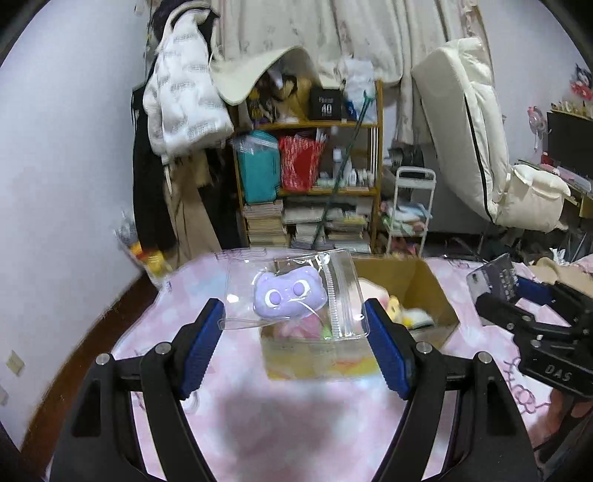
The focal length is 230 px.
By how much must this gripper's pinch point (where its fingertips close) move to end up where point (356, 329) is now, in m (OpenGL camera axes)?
(0.032, -0.010, 0.023)

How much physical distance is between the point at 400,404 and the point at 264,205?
997mm

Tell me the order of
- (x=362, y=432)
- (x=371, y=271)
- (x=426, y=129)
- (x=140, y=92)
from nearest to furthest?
(x=362, y=432) → (x=371, y=271) → (x=140, y=92) → (x=426, y=129)

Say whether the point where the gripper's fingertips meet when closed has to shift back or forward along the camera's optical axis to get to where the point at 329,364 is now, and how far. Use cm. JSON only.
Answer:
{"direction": "forward", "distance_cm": 10.9}

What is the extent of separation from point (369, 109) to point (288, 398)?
107.5cm

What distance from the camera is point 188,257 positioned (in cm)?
111.8

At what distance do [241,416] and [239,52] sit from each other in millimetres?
1446

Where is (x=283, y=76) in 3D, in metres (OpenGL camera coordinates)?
(-0.046, 0.750, -0.846)

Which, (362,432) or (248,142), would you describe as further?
(248,142)

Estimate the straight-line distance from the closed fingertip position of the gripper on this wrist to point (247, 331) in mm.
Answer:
263

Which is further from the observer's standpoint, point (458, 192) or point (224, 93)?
point (458, 192)

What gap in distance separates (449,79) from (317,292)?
938mm

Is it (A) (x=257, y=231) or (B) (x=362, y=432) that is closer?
(B) (x=362, y=432)

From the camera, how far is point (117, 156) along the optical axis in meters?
0.843

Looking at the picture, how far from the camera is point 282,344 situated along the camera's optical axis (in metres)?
0.215

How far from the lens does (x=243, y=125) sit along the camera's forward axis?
3.123ft

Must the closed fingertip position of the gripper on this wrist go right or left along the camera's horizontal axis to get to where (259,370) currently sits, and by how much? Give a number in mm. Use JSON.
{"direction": "left", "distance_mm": 48}

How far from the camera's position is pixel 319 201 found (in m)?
1.143

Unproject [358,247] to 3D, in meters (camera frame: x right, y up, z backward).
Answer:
(0.349, -0.033, -1.184)

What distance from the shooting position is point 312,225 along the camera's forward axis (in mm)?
1158

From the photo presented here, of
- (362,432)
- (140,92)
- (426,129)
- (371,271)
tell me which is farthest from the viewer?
(426,129)

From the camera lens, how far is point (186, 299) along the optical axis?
17.36 inches

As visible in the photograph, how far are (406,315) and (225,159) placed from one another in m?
1.167

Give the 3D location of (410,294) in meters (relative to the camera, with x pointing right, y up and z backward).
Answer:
(0.204, -0.092, -0.354)

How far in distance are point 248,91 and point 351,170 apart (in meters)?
0.642

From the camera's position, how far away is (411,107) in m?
0.931

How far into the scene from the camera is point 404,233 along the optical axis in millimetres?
942
